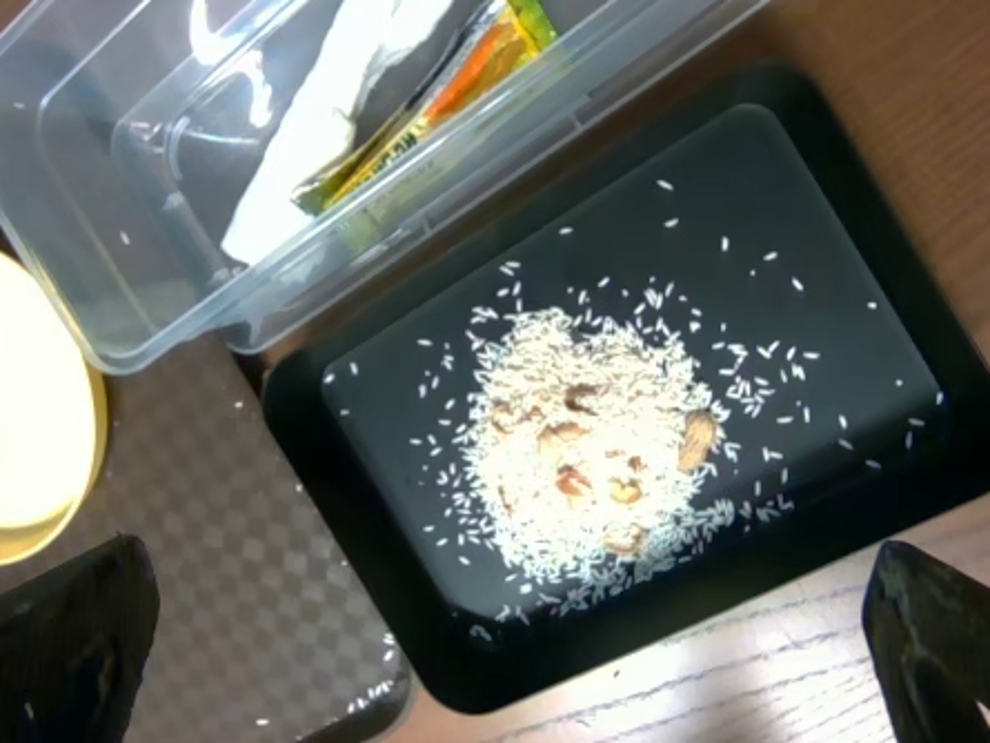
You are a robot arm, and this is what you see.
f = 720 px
how far away is the black tray at pixel 746,167 from the camera in this shot
A) 305 mm B) 173 mm C) 539 mm
Answer: A) 305 mm
Compared to 80 mm, is the black tray at pixel 746,167 wider?
A) No B) Yes
Answer: B) Yes
Give the true size of the black tray at pixel 746,167 along its longest axis.
A) 284 mm B) 137 mm
Answer: A) 284 mm
